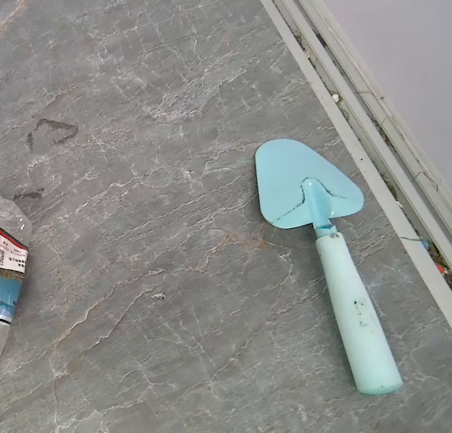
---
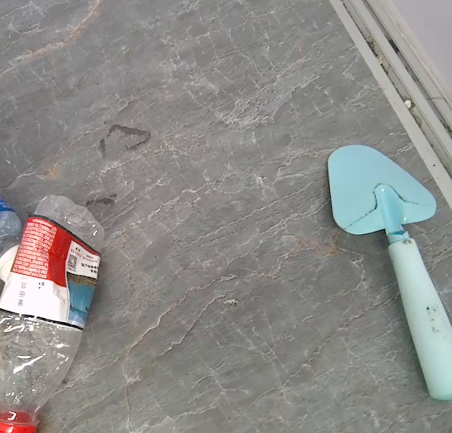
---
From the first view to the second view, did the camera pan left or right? Left
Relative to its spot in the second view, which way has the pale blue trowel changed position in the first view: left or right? Left
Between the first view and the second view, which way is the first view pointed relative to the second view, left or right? Right
